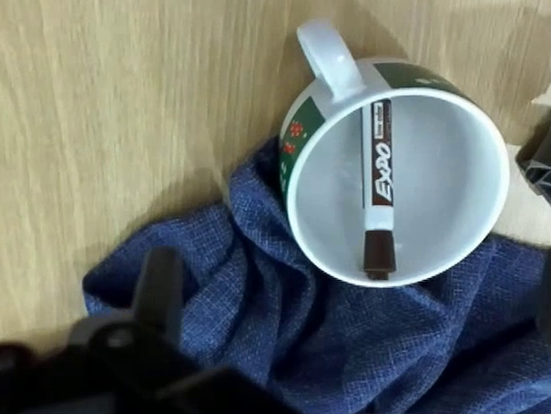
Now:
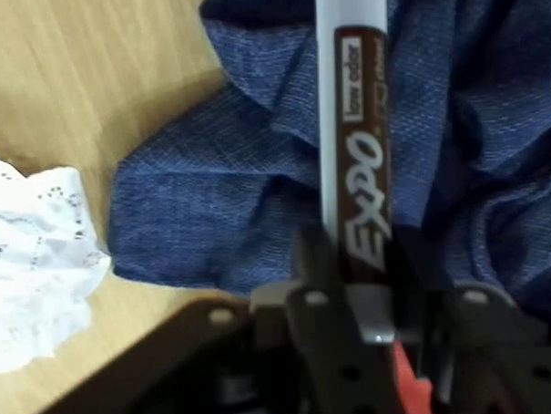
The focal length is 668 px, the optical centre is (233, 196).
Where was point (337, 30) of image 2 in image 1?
moved
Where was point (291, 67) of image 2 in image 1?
hidden
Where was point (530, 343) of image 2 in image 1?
on the gripper
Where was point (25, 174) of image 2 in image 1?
out of view
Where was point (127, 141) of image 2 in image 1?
out of view
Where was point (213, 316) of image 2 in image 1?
on the gripper
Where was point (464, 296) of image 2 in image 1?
on the gripper
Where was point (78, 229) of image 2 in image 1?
out of view
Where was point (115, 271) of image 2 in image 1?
out of view
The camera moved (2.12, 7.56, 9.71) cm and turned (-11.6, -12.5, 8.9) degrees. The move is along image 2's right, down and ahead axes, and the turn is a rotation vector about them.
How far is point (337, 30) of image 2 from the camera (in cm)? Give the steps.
Same point in image 1: it moved, so can't triangulate
Estimated depth ≈ 16.8 cm
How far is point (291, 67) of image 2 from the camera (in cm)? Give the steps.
Same point in image 1: hidden, so can't triangulate
Estimated depth ≈ 36.5 cm
